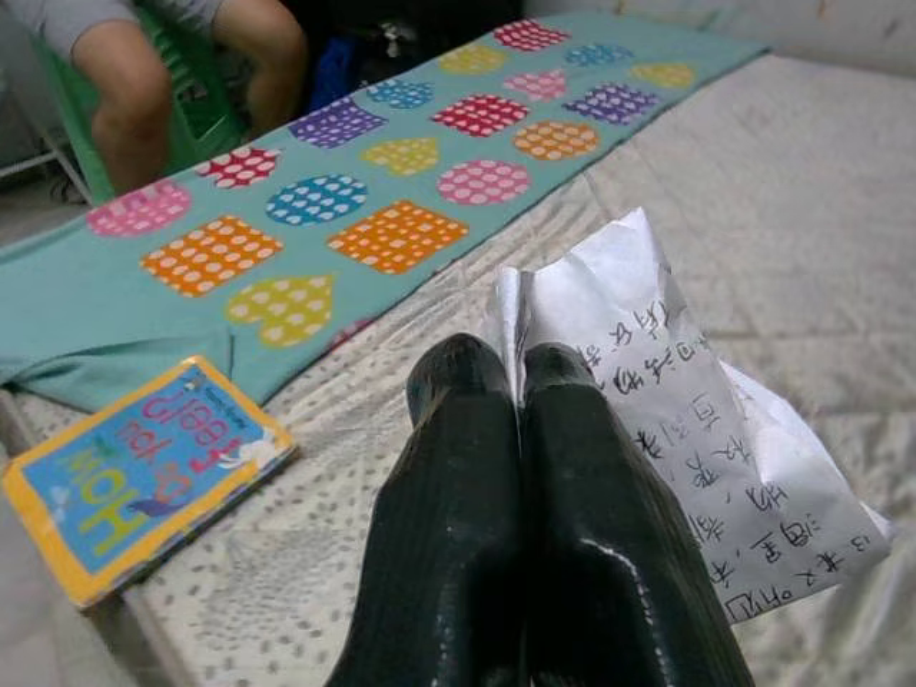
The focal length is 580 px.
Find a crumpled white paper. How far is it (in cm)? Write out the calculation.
Position in the image: (673, 417)
Edge pixels: (548, 266), (809, 594)
Size in the image = √((809 − 548)² + (594 − 266)²) = 419 px
Physical size ≈ 7.6 cm
Distance from the camera = focal length × physical size ÷ size in the image = 580 × 7.6 ÷ 419 = 10.5 cm
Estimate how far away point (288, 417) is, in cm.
51.8
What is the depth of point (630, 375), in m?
0.113
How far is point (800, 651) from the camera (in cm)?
35.6
